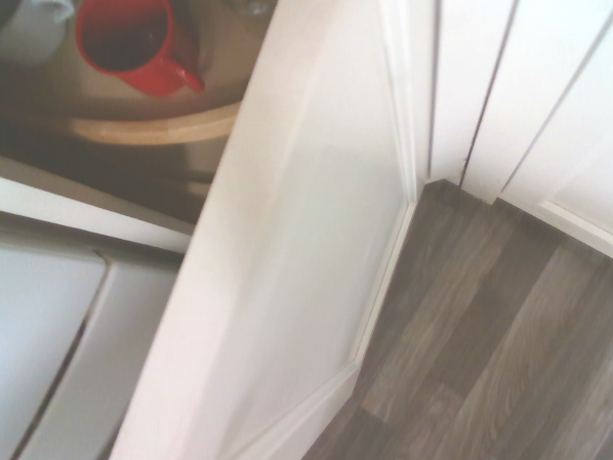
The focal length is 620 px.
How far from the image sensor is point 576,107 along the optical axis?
505mm

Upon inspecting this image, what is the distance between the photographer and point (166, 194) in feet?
3.059

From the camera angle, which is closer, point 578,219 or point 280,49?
point 280,49

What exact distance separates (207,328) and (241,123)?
0.070 meters

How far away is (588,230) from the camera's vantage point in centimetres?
81.0

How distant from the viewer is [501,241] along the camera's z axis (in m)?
0.965

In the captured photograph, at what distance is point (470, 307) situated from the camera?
961 millimetres

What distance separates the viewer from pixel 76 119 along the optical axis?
0.600 metres

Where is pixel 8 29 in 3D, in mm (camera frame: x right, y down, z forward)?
(-265, -179, 563)

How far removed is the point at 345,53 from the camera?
0.779 feet

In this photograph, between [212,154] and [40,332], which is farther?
[212,154]

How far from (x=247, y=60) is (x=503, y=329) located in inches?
23.24

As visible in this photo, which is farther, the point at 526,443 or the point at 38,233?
the point at 526,443

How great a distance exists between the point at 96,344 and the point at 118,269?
3.96 inches

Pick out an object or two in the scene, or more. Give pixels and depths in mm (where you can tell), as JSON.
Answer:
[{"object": "red mug", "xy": [130, 35], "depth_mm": 598}, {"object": "door panel", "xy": [294, 296]}]

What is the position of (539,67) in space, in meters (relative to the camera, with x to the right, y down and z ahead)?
(0.176, -0.123, 0.472)

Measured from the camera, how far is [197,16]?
1.965 feet

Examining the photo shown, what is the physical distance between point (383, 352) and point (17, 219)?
1.883ft
